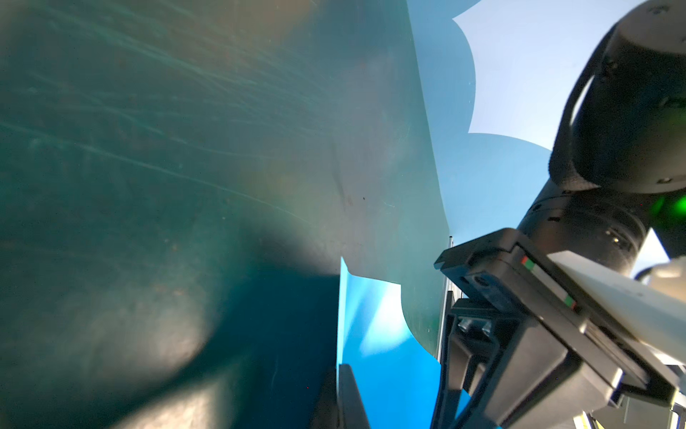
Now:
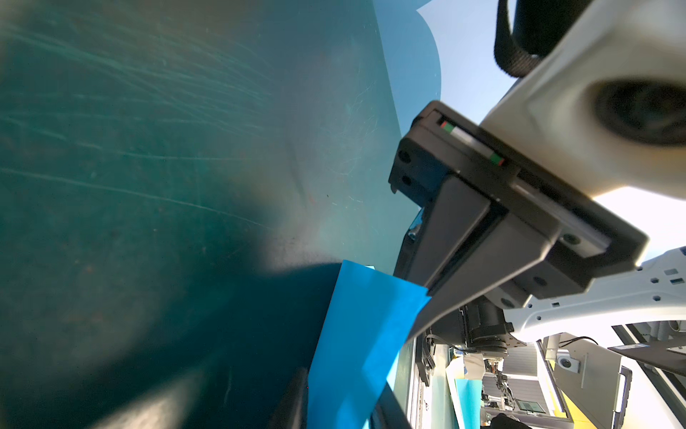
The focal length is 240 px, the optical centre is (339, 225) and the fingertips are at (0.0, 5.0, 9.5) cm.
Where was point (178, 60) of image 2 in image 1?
[246, 67]
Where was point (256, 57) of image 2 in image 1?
[308, 65]
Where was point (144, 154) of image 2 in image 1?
[218, 150]
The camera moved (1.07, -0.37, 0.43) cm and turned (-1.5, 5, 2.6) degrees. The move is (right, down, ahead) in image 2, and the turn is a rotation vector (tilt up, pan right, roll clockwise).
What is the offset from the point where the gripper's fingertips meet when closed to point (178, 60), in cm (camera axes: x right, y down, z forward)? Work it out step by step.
In image 1: (246, 67)
Lens distortion: small
Without the rotation = (246, 67) rotated by (1.5, -5, -2.6) degrees = (211, 56)
Shift in x = 211 - 178 = 33 px
Pixels from centre = 211 - 339 = -128 px
Depth = (focal length · move right - pixels from centre · move ahead) / shift = (240 · 1.07 - (-128) · 0.43) / 33 = (256.8 - (-55.04)) / 33 = 311.84 / 33 = 9.4 cm
Right of the camera ≈ -6.3 cm
Down from the camera ≈ -6.1 cm
Offset = (right, down, depth) - fingertips = (-6.3, -6.1, 9.4) - (0.0, 5.0, 9.5) = (-6.3, -11.1, -0.1) cm
Between the fingers? no
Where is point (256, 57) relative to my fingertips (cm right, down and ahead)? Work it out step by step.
In image 1: (308, 65)
Lens distortion: small
Without the rotation = (308, 65) rotated by (1.5, -5, -2.6) degrees = (278, 55)
Shift in x = 278 - 256 = 22 px
Pixels from centre = 278 - 339 = -61 px
Depth = (focal length · move right - pixels from centre · move ahead) / shift = (240 · 1.07 - (-61) · 0.43) / 22 = (256.8 - (-26.23)) / 22 = 283.03 / 22 = 12.9 cm
Right of the camera ≈ -4.5 cm
Down from the camera ≈ -8.5 cm
Offset = (right, down, depth) - fingertips = (-4.5, -8.5, 12.9) - (0.0, 5.0, 9.5) = (-4.5, -13.5, 3.4) cm
Between the fingers? no
